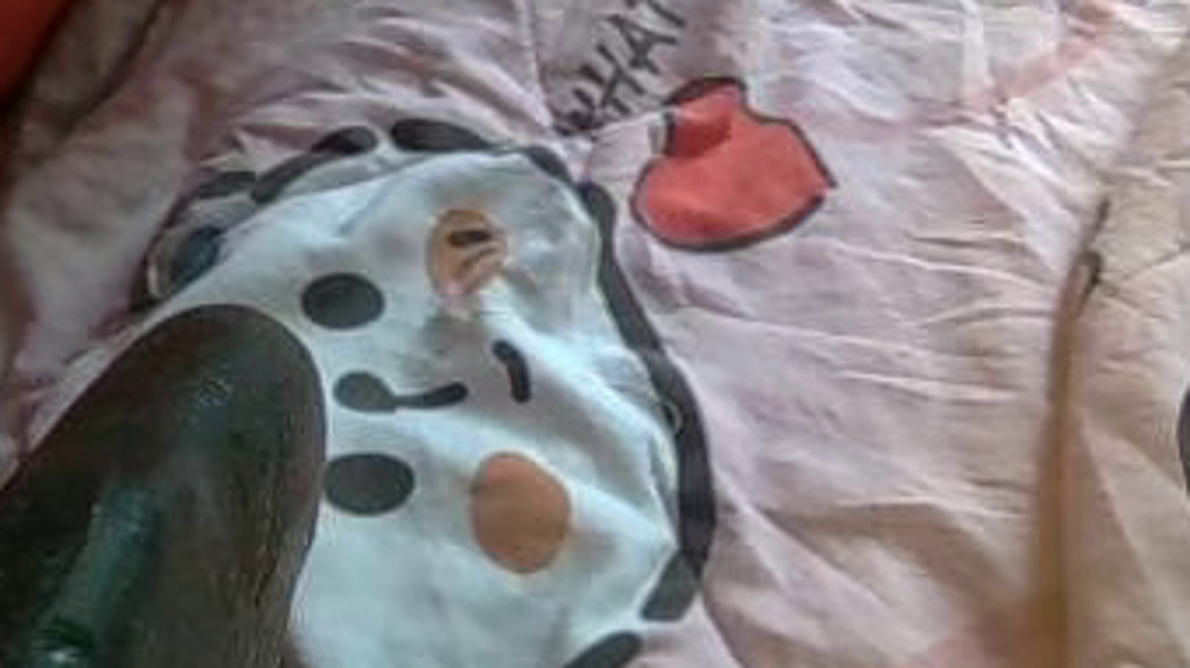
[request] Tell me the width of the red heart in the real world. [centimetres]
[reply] Close to 4.6 centimeters.
